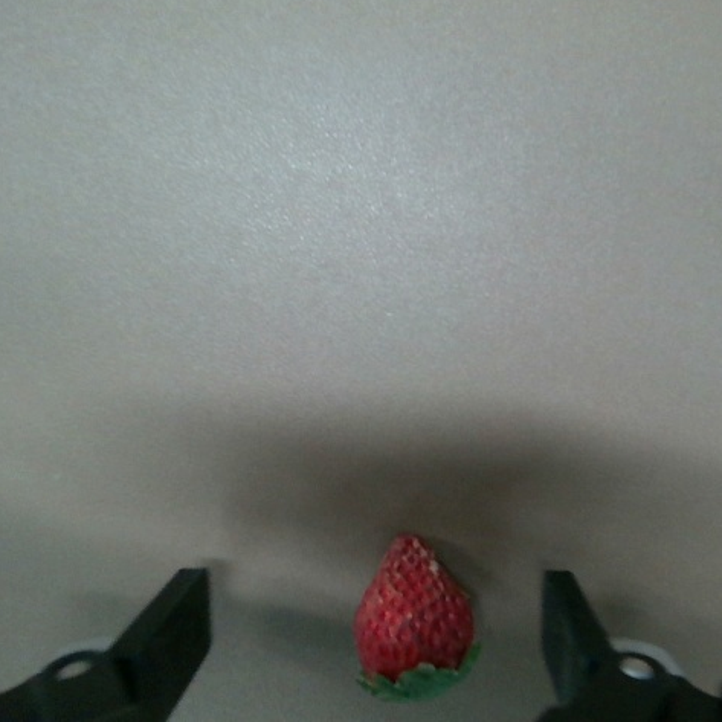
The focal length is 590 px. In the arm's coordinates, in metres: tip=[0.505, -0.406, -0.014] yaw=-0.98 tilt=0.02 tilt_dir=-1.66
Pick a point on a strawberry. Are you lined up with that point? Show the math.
Strawberry: at (414, 618)
Going straight down, the gripper lands at: (376, 585)
Offset right in the picture ≈ 0.011 m
Offset up in the picture ≈ 0.005 m, ignoring height (the point only appears below the landing spot because of the viewpoint)
Picture right, in the arm's axes = (cos(yaw), sin(yaw)) = (cos(-0.98), sin(-0.98)) = (0.557, -0.830)
Picture up, in the arm's axes = (-sin(yaw), cos(yaw)) = (0.830, 0.557)
Move = offset right × picture right + offset up × picture up = 0.011 × (0.557, -0.830) + 0.005 × (0.830, 0.557) = (0.010, -0.006) m
New position = tip + move = (0.505, -0.406) + (0.010, -0.006) = (0.515, -0.412) m
Length of the move = √(0.010² + (-0.006)²) = 0.012 m
Lined up (within 0.02 m)? 0.012 < 0.02, so yes
